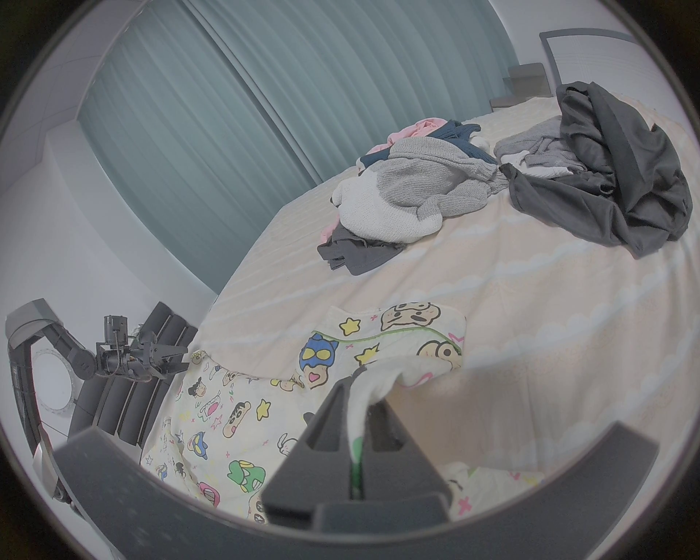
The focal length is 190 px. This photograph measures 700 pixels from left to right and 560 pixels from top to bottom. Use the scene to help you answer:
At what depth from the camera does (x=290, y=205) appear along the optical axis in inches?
40.67

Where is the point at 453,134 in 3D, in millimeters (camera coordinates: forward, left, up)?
(242, -174, 243)

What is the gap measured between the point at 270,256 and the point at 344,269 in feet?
1.137

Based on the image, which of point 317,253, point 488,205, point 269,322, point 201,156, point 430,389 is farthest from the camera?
point 201,156

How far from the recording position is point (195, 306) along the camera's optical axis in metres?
1.588

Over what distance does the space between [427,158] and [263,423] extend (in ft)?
1.284

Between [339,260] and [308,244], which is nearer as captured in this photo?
[339,260]

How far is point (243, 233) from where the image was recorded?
145.6 cm

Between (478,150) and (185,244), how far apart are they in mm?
2147

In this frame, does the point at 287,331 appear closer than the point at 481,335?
No

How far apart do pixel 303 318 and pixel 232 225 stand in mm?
1549

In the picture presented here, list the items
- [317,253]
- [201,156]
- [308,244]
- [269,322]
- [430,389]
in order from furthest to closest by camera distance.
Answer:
1. [201,156]
2. [308,244]
3. [317,253]
4. [269,322]
5. [430,389]

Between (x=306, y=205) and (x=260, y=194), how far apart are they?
706mm

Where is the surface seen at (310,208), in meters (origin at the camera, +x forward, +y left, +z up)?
(0.717, 0.154, 0.285)

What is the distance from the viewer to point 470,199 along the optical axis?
0.228 metres

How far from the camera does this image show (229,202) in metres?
1.256

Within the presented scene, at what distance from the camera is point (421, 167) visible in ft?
0.776

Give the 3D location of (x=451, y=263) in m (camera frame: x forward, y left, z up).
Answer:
(0.195, -0.113, 0.019)

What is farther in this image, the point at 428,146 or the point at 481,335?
the point at 428,146

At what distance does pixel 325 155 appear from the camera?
1067mm

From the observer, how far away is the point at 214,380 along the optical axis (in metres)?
0.259

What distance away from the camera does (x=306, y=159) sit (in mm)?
1064

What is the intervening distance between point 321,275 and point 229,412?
247mm
